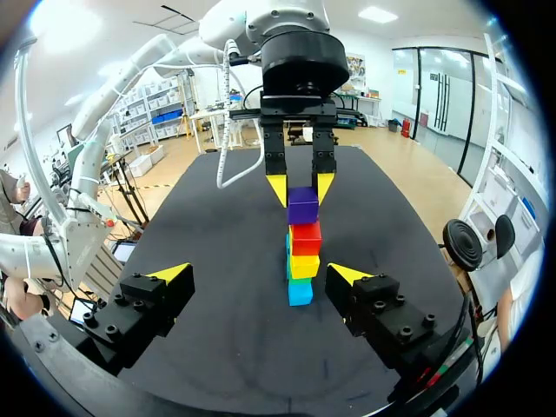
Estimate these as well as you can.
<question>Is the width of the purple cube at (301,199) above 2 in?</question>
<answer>no</answer>
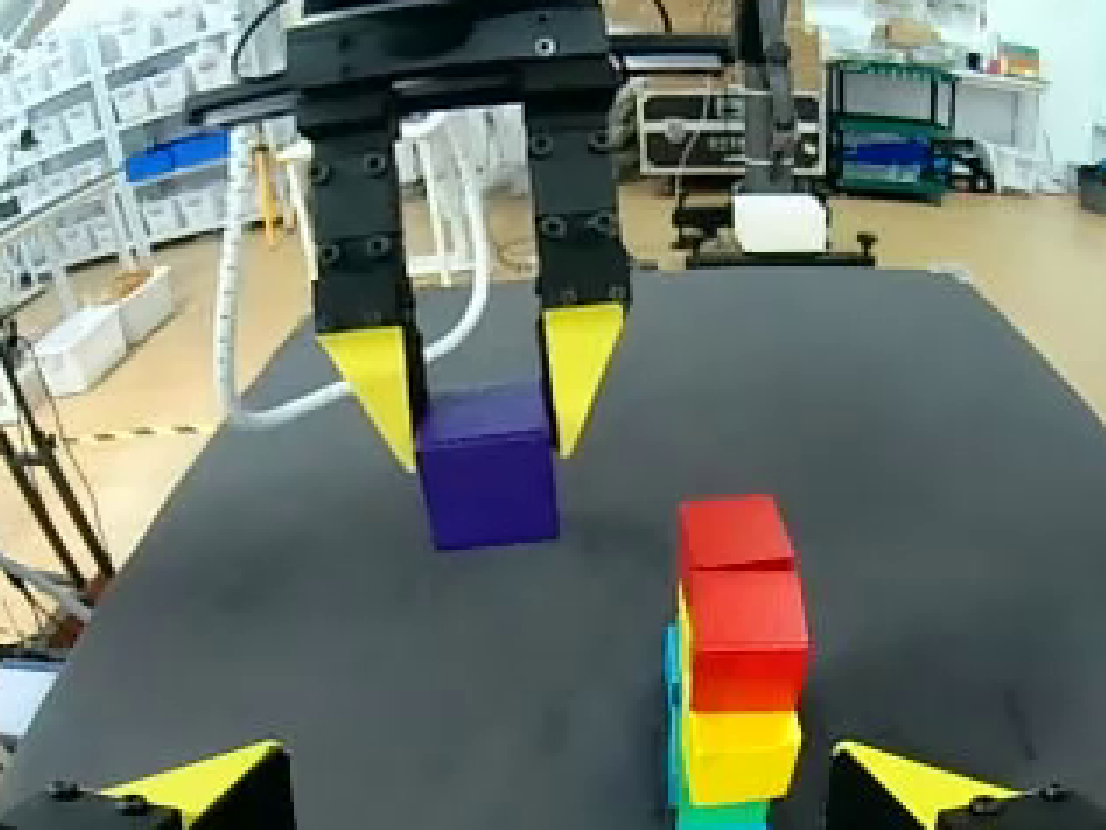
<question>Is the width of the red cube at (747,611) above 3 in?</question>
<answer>no</answer>
